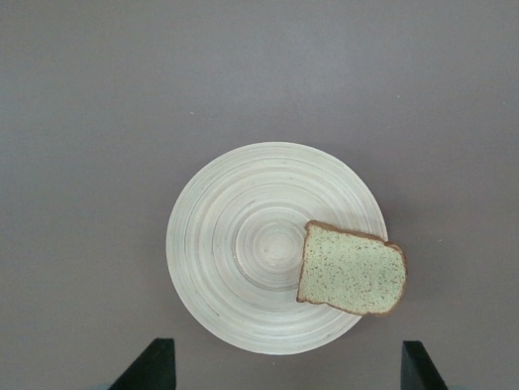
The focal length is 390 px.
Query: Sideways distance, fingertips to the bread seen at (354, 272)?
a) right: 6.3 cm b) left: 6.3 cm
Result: a
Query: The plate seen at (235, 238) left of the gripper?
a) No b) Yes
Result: b
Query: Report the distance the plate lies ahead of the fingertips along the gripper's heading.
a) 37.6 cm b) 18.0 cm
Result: a
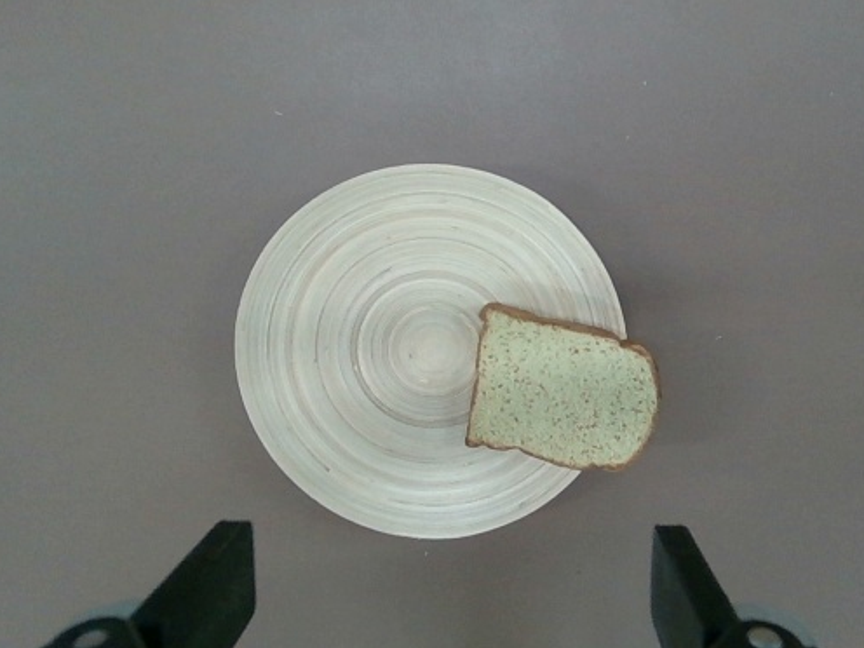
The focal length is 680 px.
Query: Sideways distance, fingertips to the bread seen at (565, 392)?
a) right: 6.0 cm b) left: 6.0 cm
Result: a
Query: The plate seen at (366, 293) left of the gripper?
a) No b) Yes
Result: b
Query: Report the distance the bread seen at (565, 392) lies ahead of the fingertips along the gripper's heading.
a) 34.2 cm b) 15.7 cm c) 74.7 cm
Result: a
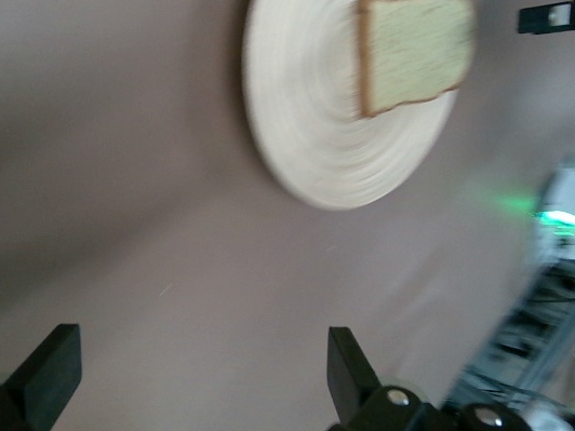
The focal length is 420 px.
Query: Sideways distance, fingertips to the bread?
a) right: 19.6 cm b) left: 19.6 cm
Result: a
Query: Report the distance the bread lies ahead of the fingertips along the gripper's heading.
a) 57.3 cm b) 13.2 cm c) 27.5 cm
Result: c
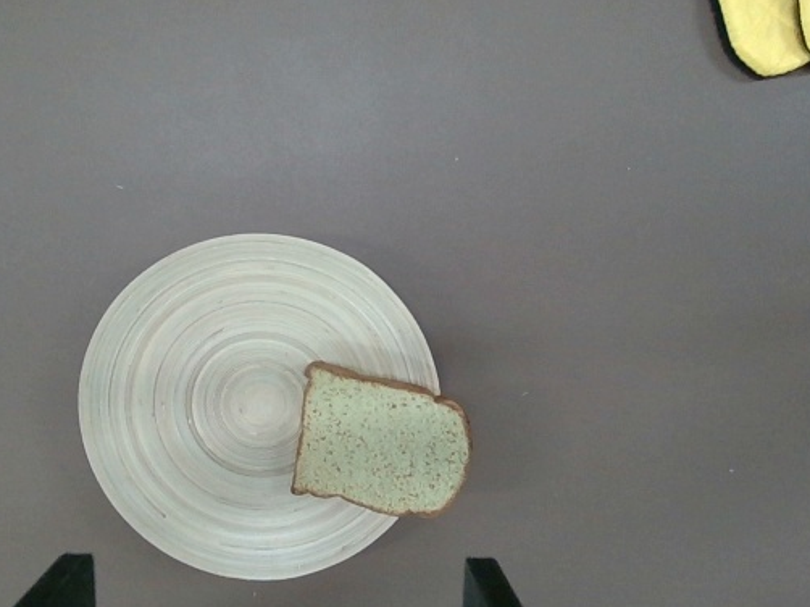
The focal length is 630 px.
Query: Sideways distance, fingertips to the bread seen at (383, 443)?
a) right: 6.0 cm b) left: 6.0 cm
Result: a
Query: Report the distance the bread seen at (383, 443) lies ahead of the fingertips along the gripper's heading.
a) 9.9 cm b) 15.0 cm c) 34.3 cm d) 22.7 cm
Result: c
